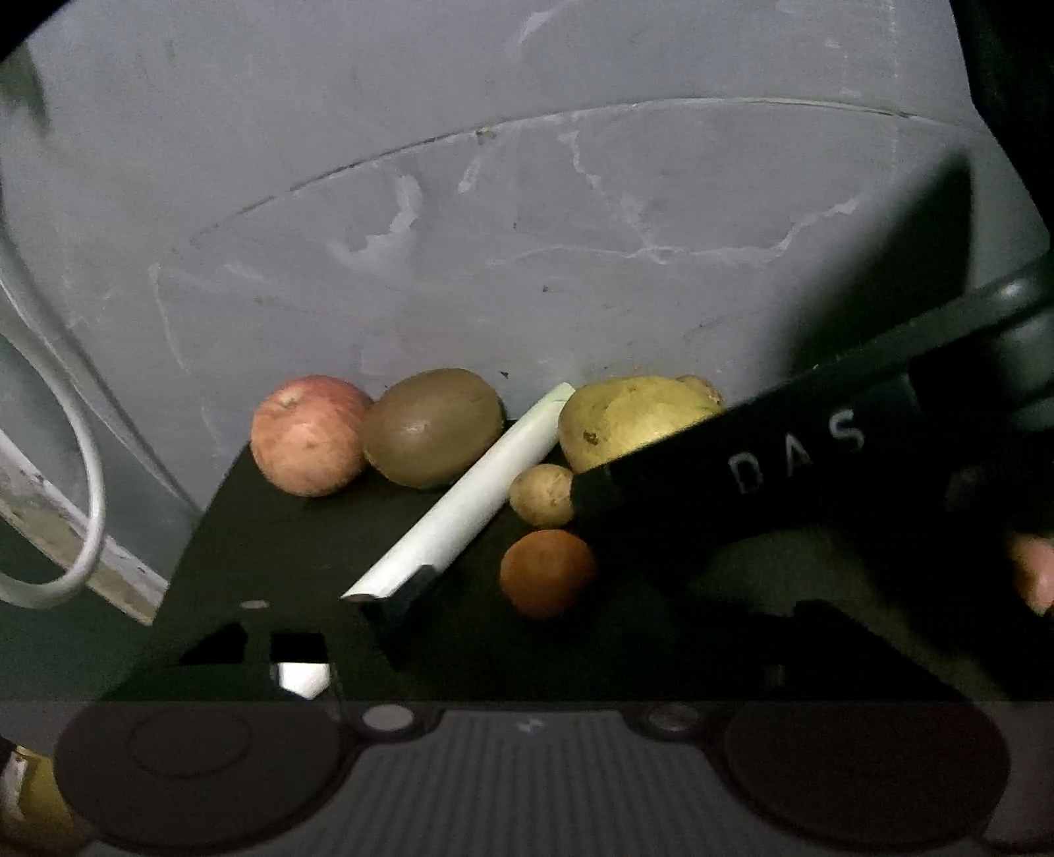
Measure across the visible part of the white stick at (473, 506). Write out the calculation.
Physical size ≈ 2.0 cm
Opposite edges: (452, 486), (488, 521)
Size in the image = sqrt((488 - 452)^2 + (521 - 486)^2) = 50 px
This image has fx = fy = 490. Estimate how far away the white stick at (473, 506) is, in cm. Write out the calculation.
Depth = focal length * physical size / size in the image = 490 * 2.0 / 50 = 19.6 cm
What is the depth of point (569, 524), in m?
0.188
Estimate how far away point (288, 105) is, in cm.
13.4
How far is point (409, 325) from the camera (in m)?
0.217
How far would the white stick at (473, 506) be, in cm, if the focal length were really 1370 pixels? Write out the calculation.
Depth = focal length * physical size / size in the image = 1370 * 2.0 / 50 = 54.8 cm
